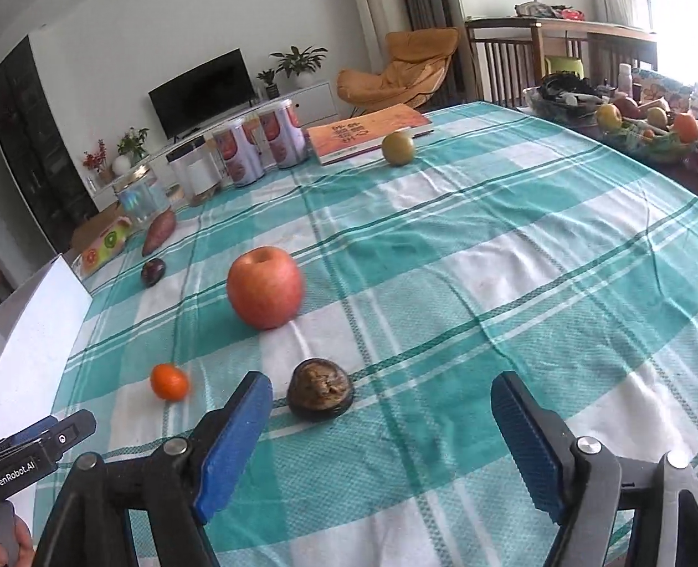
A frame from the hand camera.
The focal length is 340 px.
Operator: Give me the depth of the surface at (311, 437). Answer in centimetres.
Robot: ~20.1 centimetres
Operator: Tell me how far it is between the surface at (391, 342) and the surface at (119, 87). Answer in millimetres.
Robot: ~3314 millimetres
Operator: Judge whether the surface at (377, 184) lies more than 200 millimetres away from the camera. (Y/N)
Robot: Y
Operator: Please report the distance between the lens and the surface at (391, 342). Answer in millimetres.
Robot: ~241 millimetres
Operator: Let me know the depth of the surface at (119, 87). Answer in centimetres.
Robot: ~212.9 centimetres
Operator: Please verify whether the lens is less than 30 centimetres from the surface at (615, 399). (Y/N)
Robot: Y
